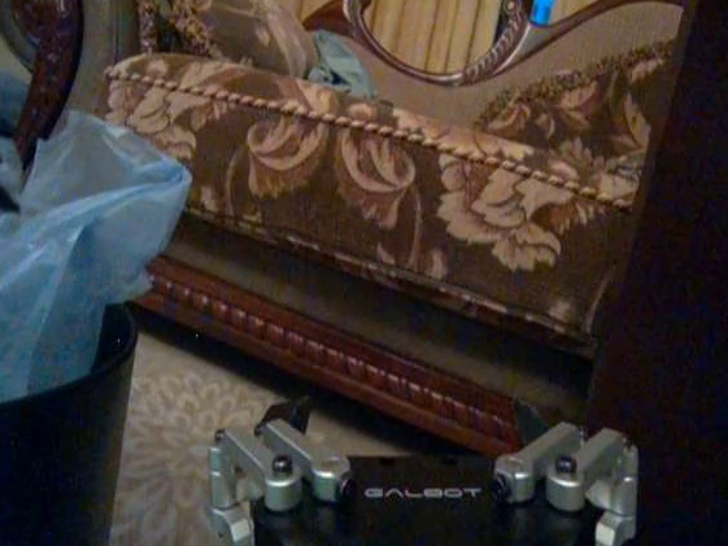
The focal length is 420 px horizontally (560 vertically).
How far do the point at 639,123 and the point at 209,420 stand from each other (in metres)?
1.266

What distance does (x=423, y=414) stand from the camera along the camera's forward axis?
2.440 ft

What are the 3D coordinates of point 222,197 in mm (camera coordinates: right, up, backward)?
(-237, 95, -721)

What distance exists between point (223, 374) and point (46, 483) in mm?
689

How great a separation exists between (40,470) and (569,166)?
66.6 centimetres

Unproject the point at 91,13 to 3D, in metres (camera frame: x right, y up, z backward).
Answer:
(-0.534, 0.383, -0.849)

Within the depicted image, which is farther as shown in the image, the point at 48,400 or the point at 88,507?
the point at 88,507

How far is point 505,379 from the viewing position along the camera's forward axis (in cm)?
72.0

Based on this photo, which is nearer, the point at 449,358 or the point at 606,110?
the point at 449,358

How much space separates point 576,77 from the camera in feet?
4.099

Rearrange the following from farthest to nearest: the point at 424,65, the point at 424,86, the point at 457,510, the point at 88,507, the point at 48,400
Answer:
the point at 424,65
the point at 424,86
the point at 88,507
the point at 48,400
the point at 457,510

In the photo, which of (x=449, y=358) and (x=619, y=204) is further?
(x=449, y=358)

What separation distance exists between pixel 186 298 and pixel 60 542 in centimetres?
63.0

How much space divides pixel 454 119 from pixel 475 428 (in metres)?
1.056

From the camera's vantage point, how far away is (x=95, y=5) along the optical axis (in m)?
0.847

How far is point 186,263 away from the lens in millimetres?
860

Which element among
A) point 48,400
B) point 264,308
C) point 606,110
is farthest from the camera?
point 606,110

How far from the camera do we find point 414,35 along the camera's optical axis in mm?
2199

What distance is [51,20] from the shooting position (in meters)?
0.859

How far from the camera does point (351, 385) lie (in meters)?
0.776

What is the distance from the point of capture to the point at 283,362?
0.805 meters

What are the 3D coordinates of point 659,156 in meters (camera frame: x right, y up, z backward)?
(0.233, 0.069, -0.317)

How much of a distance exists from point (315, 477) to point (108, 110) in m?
0.815
